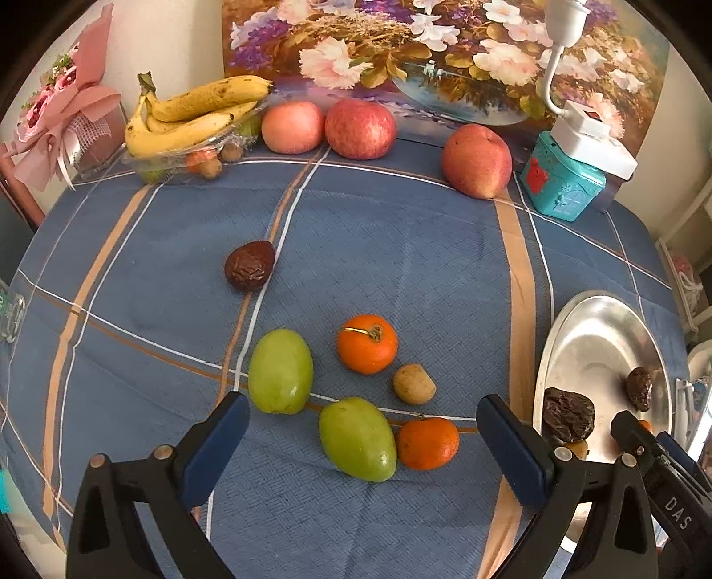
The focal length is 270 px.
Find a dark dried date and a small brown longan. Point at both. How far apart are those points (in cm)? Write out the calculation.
Dark dried date: at (249, 265), depth ~ 17.2 cm
Small brown longan: at (414, 383), depth ~ 14.9 cm
Gap across the image ~ 12.7 cm
Depth gap = 17.2 - 14.9 = 2.3 cm
Straight-line distance = sqrt(gap across the image**2 + depth gap**2) = sqrt(12.7**2 + 2.3**2) = 12.9 cm
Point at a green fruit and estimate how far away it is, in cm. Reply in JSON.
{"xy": [356, 439], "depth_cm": 12.6}
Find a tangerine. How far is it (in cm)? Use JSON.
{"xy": [427, 443], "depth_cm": 12.9}
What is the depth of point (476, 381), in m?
0.17
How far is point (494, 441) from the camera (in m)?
0.09
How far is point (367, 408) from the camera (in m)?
0.13
